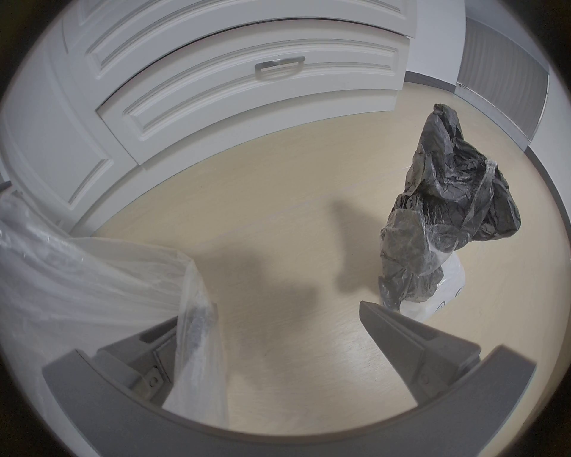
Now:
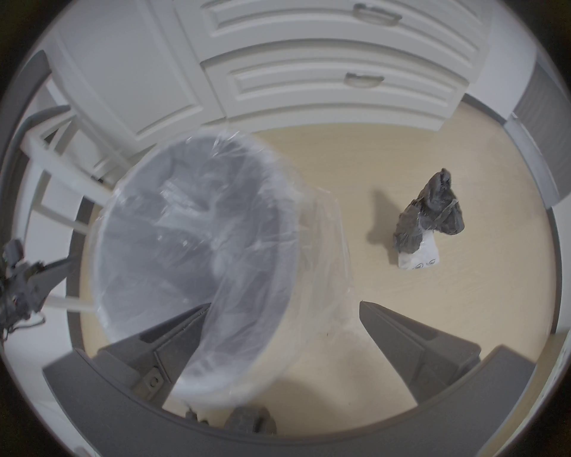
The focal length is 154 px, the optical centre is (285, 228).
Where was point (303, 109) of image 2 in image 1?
[221, 129]
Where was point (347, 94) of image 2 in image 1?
[266, 93]
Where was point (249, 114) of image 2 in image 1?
[162, 154]
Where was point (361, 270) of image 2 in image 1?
[337, 346]
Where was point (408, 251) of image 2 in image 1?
[418, 300]
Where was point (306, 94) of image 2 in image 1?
[215, 108]
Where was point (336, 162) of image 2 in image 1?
[269, 180]
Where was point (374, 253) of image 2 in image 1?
[356, 309]
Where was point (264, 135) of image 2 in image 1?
[186, 173]
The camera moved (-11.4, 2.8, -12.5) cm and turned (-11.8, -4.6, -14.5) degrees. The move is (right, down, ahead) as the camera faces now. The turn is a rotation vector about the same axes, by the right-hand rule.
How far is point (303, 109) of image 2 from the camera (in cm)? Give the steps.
In image 1: (221, 129)
Lens distortion: too large to triangulate
Depth by eye ≈ 39.3 cm
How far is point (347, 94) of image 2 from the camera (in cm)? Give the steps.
In image 1: (266, 93)
Lens distortion: too large to triangulate
Depth by eye ≈ 32.9 cm
